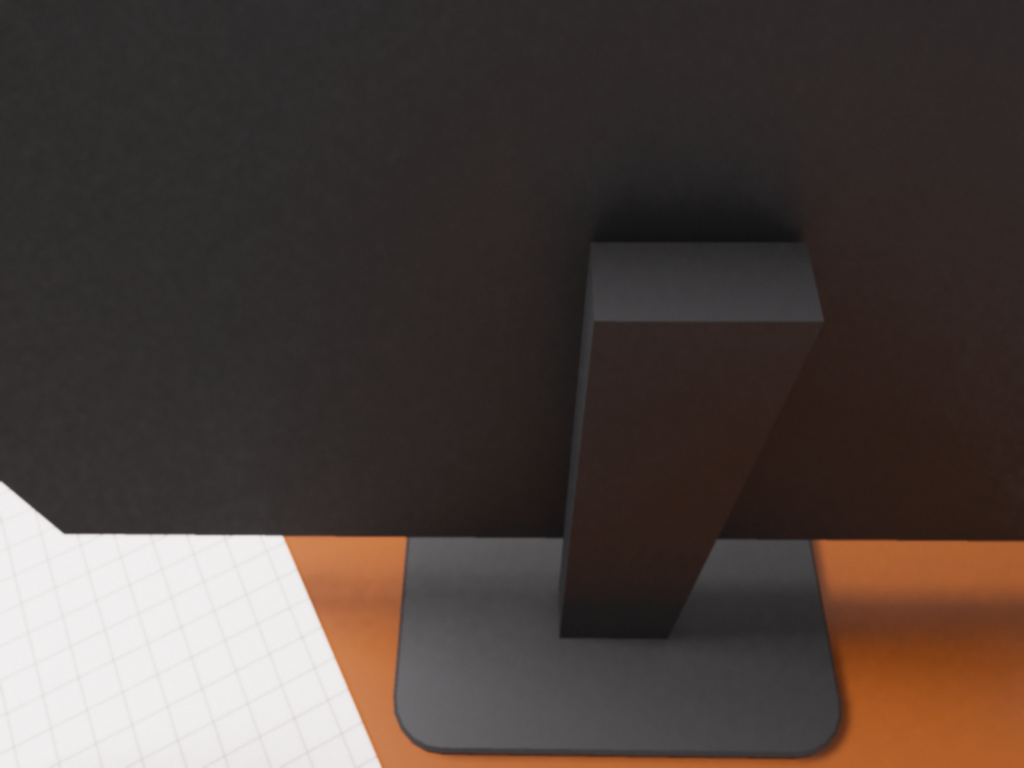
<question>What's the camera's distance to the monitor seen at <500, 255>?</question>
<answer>Roughly 8.9 inches</answer>
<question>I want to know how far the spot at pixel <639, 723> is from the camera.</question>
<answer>Roughly 16.1 inches</answer>
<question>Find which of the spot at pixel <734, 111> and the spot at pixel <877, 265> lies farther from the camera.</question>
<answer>The spot at pixel <877, 265></answer>
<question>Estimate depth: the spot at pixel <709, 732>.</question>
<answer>Roughly 16.0 inches</answer>
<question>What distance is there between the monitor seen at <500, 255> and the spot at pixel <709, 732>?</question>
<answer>Roughly 11.4 inches</answer>
